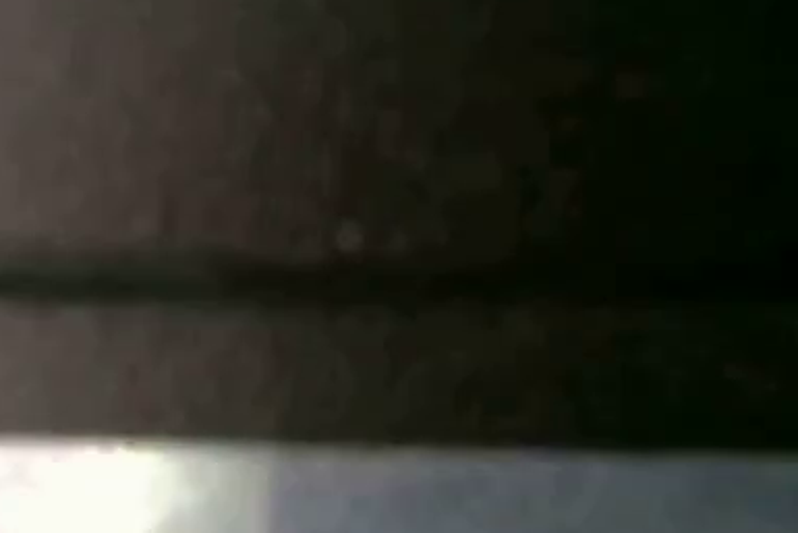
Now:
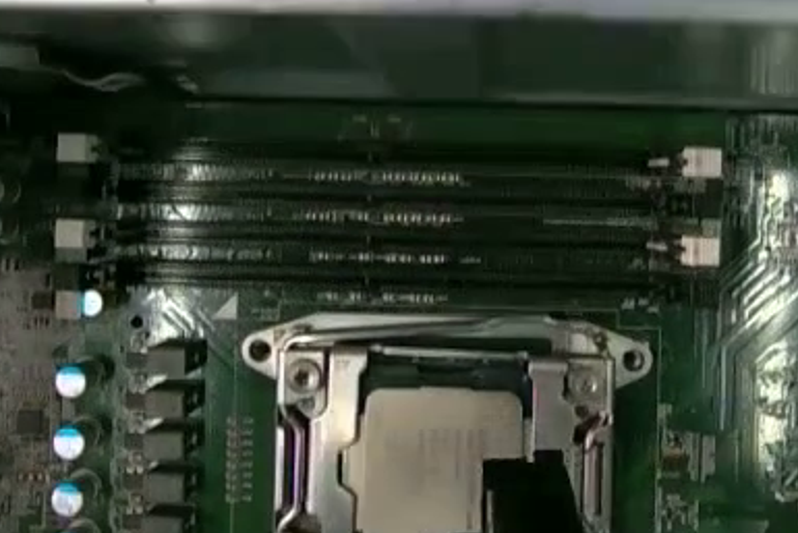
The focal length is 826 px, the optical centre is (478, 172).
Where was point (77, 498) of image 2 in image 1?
out of view
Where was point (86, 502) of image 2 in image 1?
out of view
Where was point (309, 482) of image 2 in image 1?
out of view
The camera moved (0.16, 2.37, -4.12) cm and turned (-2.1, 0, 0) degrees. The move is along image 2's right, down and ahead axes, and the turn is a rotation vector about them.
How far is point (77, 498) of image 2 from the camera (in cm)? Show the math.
In image 1: out of view, so can't triangulate
Depth ≈ 19.9 cm
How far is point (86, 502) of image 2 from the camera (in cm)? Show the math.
In image 1: out of view, so can't triangulate
Depth ≈ 20.1 cm
